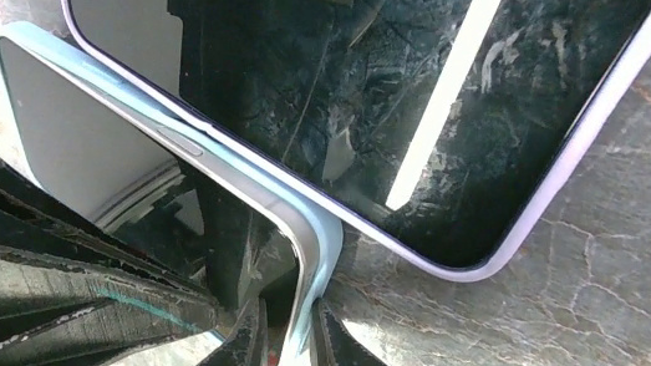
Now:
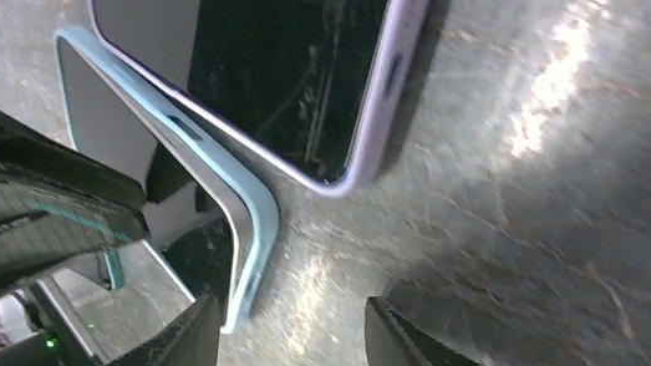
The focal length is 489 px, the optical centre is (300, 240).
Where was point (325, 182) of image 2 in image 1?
[443, 262]
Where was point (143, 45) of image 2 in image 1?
[154, 59]
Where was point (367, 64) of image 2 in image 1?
[551, 138]
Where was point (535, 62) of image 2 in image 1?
out of view
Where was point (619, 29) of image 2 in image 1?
out of view
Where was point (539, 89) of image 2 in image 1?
out of view
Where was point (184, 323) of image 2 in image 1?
on the gripper
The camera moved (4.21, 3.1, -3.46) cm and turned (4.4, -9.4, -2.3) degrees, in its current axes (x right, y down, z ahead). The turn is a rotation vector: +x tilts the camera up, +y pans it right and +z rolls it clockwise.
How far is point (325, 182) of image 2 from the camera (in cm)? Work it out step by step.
Same point in image 1: (443, 262)
Lens distortion: small
With the camera's turn undone = (443, 262) rotated by (-4.4, 9.4, 2.3) degrees = (535, 310)
Shift in x = 535 - 325 = 210 px
Pixels from centre = 535 - 300 = 235 px
Depth = (focal length × move right - pixels from centre × move ahead) / shift = (489 × 4.21 - 235 × (-3.46)) / 210 = (2058.69 - (-813.1)) / 210 = 2871.79 / 210 = 13.7 cm
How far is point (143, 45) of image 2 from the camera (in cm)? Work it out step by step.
Same point in image 1: (154, 59)
Lens distortion: small
With the camera's turn undone = (154, 59) rotated by (-4.4, 9.4, 2.3) degrees = (247, 102)
Shift in x = 247 - 143 = 104 px
Pixels from centre = 247 - 300 = -53 px
Depth = (focal length × move right - pixels from centre × move ahead) / shift = (489 × 4.21 - (-53) × (-3.46)) / 104 = (2058.69 - 183.38) / 104 = 1875.31 / 104 = 18.0 cm
